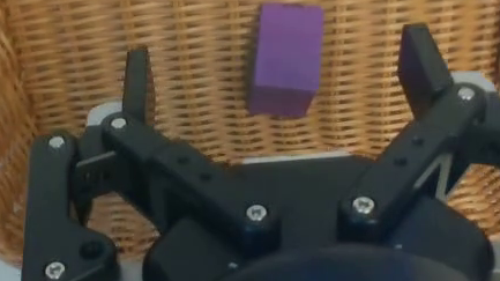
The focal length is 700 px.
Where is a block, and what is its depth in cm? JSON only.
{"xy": [285, 59], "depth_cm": 33.2}
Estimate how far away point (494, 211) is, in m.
0.348
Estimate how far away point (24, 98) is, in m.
0.372
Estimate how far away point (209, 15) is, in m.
0.345
